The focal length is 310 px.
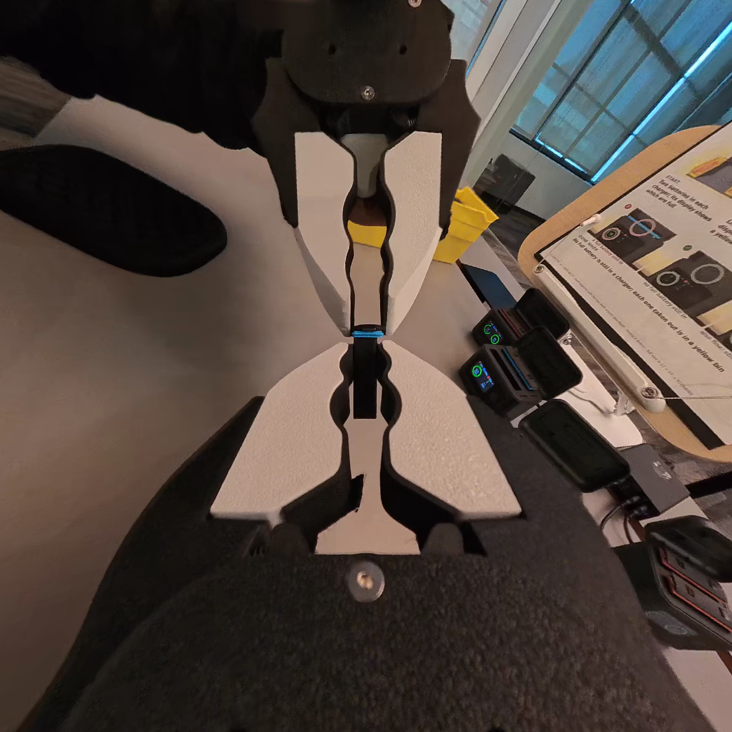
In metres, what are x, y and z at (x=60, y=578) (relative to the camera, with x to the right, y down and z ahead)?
(-0.142, 0.099, 0.143)

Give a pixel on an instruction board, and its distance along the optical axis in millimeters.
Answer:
(653,297), 327 millimeters

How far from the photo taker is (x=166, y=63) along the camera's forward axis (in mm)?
212

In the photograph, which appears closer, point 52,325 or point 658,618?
point 52,325

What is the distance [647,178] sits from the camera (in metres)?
0.375

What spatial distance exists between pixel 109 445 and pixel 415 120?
0.242 m

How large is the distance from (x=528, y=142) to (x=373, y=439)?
16.762 ft

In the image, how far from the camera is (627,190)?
0.384m

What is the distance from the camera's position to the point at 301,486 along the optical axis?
0.068 meters

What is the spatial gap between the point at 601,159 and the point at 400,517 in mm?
6431

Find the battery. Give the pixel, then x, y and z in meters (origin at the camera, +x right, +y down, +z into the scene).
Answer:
(364, 380), at (-0.001, 0.006, 0.128)

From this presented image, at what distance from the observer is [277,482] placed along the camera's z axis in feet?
0.228

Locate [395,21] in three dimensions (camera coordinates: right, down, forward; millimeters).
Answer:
(13, -146, 131)

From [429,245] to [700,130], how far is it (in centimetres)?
47.5

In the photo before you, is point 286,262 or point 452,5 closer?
point 286,262

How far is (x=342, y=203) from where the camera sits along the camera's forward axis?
0.459ft

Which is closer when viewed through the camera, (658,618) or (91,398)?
(91,398)

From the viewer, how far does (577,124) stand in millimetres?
4054

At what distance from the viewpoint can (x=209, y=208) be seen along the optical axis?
368 mm
